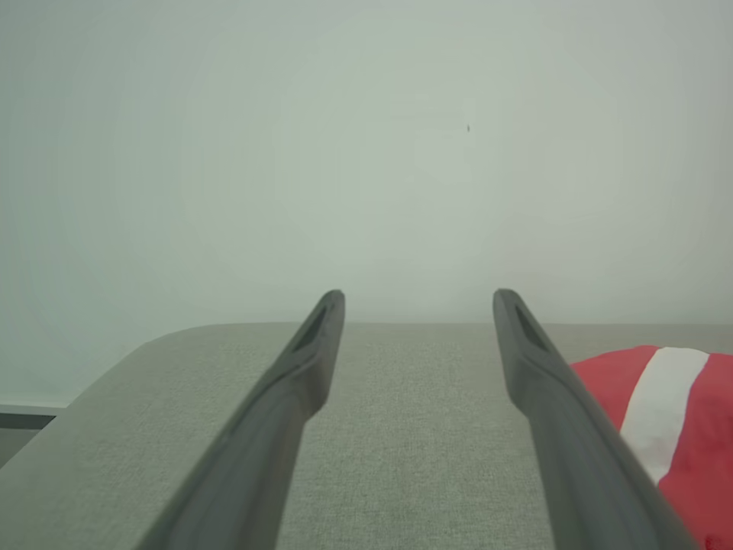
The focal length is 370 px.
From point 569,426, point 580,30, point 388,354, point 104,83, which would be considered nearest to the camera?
point 569,426

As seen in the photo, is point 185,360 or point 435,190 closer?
point 185,360

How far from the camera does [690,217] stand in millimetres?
545

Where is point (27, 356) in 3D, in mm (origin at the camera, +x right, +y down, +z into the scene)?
(-619, 150, 720)

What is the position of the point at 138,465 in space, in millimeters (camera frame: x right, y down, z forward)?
(-171, 144, 287)

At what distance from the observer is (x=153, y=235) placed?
626mm

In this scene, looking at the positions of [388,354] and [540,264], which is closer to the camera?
[388,354]

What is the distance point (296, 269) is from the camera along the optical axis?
2.056ft

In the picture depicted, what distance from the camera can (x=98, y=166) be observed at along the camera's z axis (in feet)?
1.961

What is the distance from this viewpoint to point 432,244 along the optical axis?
23.43 inches

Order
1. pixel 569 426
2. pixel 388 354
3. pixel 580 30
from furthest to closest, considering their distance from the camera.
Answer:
1. pixel 580 30
2. pixel 388 354
3. pixel 569 426

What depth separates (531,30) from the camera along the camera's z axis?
0.490 m

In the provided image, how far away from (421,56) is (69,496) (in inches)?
23.50

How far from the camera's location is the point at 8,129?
59.0cm

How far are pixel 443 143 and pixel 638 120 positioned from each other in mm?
300

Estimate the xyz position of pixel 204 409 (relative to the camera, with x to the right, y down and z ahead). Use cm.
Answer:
(-14.3, 11.9, 33.8)

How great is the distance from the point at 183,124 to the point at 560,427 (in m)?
0.636

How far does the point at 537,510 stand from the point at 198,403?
0.966 feet

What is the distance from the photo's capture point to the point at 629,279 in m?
0.587

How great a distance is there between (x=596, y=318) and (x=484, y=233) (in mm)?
269

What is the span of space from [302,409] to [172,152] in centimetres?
60.8

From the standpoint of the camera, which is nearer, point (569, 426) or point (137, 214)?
point (569, 426)

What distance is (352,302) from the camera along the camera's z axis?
635 millimetres
